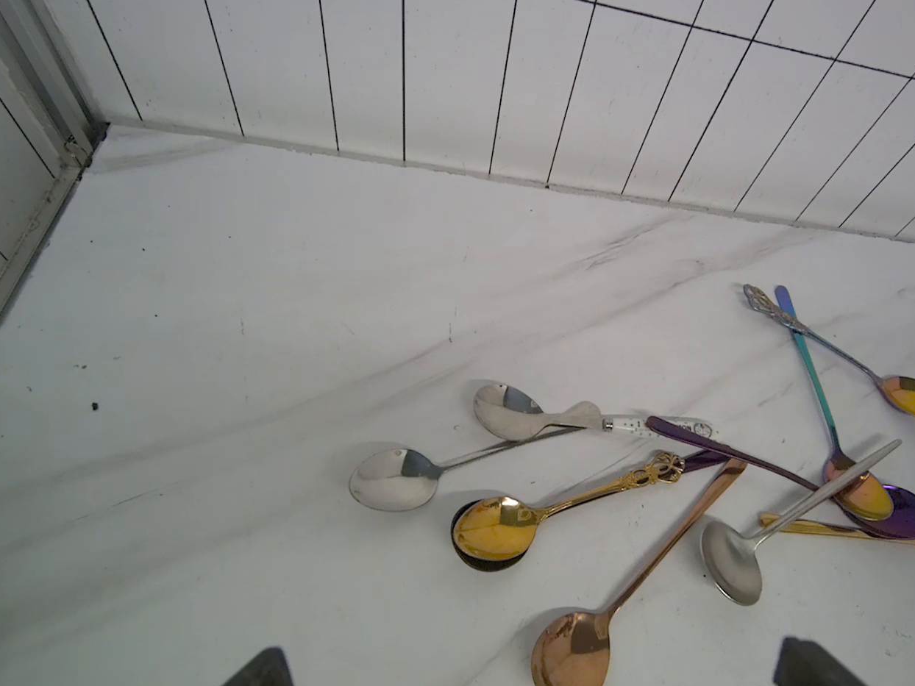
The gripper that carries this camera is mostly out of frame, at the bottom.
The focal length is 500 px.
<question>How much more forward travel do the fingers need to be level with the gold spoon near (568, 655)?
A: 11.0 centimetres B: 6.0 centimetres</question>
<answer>A: 11.0 centimetres</answer>
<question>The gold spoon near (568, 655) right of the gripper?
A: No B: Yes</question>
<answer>B: Yes</answer>
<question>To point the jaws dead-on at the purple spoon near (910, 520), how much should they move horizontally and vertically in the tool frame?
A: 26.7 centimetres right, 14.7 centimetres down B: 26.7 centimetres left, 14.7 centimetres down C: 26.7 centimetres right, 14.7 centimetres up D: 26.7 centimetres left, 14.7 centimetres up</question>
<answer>A: 26.7 centimetres right, 14.7 centimetres down</answer>
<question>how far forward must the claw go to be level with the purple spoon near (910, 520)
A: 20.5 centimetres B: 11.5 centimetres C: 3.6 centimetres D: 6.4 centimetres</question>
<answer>A: 20.5 centimetres</answer>
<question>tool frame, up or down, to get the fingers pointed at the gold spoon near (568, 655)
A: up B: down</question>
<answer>B: down</answer>
